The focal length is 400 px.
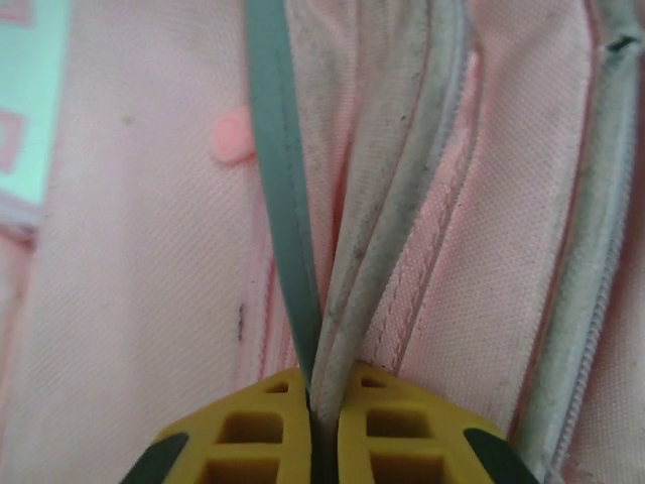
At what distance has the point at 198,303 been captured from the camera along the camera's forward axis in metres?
0.117

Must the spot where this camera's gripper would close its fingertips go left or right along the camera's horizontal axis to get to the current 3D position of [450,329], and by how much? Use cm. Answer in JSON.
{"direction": "right", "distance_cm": 2.7}

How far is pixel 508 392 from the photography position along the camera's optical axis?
8.1 cm

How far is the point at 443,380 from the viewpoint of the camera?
86mm

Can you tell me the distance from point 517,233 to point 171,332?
9.8 cm

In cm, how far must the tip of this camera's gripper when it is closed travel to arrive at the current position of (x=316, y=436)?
2.5

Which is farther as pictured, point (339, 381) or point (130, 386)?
point (130, 386)

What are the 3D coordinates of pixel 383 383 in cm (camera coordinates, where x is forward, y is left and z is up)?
(7.9, -1.3, -2.8)

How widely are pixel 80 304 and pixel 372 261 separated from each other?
10.4 cm

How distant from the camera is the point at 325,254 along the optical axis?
0.313ft

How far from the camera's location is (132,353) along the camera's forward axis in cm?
12.3

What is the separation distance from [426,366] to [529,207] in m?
0.041

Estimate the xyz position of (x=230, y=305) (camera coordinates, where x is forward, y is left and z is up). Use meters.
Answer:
(0.113, 0.025, -0.018)

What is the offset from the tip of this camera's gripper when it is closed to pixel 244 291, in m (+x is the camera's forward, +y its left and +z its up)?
(0.018, 0.023, 0.021)

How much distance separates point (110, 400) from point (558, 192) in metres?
0.138

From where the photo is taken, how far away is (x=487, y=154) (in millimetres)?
87

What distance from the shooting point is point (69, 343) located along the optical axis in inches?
5.07

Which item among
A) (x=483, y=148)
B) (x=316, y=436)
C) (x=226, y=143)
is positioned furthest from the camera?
(x=226, y=143)

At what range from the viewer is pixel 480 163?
3.46 inches

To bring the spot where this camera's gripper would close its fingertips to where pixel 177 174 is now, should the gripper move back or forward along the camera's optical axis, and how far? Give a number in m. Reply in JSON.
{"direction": "forward", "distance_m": 0.027}

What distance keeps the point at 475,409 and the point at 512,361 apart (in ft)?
0.042

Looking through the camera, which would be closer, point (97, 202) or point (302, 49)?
point (302, 49)

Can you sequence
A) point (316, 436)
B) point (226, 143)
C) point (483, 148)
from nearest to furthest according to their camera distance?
point (316, 436), point (483, 148), point (226, 143)

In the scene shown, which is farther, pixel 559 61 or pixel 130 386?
pixel 130 386

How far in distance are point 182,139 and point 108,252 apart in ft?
0.145

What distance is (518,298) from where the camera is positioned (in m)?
0.081

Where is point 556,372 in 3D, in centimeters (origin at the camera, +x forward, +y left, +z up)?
(7.8, -4.7, -2.6)
